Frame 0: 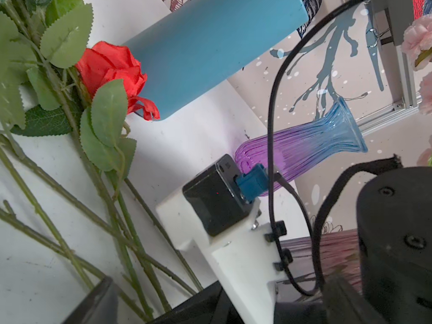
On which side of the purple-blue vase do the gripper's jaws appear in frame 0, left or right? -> left
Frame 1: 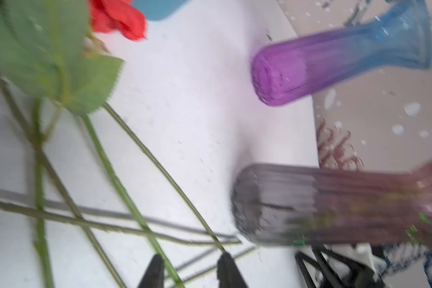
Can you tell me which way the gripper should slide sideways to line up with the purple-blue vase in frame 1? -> right
